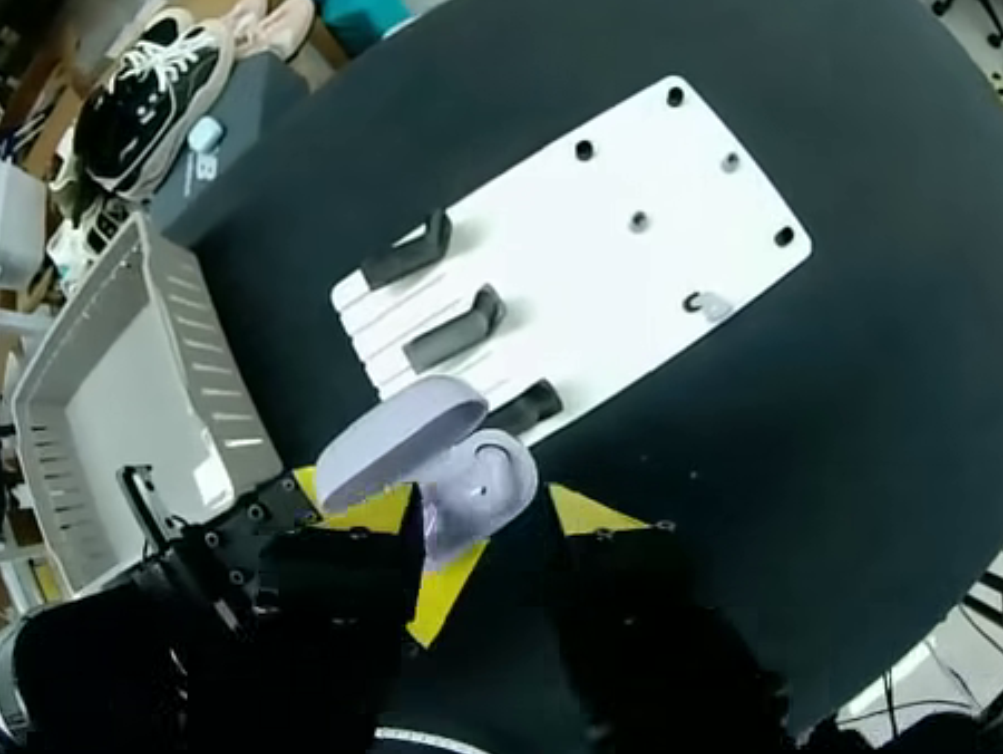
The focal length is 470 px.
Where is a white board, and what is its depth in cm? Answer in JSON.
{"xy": [643, 213], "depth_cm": 27.5}
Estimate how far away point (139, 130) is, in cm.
48.5
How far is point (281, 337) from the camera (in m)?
0.338
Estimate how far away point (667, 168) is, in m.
0.284
